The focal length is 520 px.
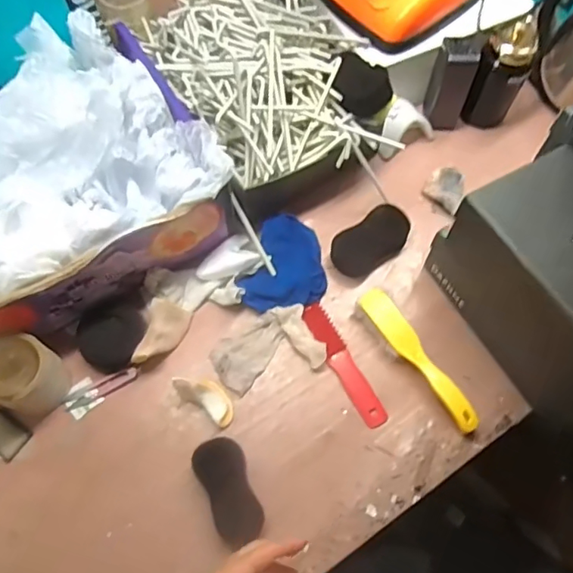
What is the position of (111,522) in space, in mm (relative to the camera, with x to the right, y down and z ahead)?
(-219, 297, 626)

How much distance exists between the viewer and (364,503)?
0.626m

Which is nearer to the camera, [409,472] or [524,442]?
[409,472]

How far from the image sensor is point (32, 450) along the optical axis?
26.12 inches

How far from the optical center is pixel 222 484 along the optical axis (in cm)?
62.9

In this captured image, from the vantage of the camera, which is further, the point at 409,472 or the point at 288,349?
the point at 288,349

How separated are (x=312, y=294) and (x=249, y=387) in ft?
0.519

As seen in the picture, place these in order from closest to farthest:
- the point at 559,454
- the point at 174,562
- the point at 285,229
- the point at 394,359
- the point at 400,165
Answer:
the point at 174,562 → the point at 394,359 → the point at 285,229 → the point at 400,165 → the point at 559,454

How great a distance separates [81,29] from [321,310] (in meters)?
0.465

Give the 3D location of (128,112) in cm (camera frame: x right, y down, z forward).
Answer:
(-18.1, -19.5, 63.9)

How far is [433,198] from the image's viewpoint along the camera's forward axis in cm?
81.4

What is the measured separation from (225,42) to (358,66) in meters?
0.191

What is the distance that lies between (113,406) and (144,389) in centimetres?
4.6

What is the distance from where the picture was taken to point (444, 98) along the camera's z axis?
0.830m

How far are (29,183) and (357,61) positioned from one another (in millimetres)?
459

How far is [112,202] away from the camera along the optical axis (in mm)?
658

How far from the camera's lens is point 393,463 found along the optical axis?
25.45 inches

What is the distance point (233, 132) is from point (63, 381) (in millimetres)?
419

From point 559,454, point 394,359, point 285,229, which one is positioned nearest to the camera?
point 394,359

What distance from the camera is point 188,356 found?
72.7 centimetres

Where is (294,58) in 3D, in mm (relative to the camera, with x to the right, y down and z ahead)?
(13, -308, 770)

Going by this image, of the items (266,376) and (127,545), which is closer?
(127,545)

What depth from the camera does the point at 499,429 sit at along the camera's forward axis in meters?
0.669
